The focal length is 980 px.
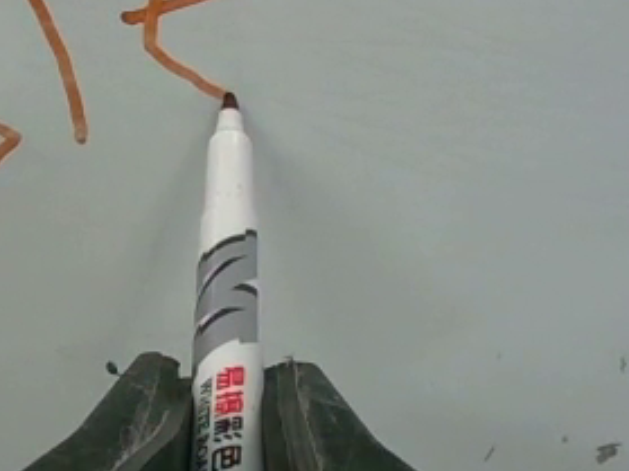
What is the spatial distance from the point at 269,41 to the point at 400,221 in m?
0.05

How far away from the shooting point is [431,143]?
7.71 inches

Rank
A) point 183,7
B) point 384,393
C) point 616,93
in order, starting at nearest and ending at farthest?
point 183,7
point 616,93
point 384,393

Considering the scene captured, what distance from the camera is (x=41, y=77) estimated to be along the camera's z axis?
0.17 meters

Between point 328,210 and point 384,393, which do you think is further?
point 384,393

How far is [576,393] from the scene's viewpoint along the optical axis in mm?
236

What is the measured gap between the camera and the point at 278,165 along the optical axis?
0.19 m

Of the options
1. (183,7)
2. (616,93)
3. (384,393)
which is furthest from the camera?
(384,393)

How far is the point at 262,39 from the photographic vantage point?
0.18 metres

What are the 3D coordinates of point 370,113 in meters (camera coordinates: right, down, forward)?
(0.010, -0.023, 0.190)

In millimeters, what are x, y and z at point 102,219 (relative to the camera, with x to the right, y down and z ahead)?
(-42, -3, 191)

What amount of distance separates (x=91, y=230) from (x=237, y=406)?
78 millimetres

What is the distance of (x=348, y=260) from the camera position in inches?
8.09

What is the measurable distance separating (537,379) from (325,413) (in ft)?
0.42

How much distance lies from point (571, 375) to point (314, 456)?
0.15 meters

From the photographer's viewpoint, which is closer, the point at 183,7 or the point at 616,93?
the point at 183,7

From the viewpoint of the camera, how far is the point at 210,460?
0.385 ft

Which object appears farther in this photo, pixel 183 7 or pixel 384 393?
pixel 384 393

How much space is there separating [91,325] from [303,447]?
0.366ft

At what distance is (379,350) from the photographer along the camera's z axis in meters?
0.22

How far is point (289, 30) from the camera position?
0.18 metres

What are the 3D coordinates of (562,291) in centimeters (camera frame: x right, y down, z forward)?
(5.4, 1.3, 21.9)
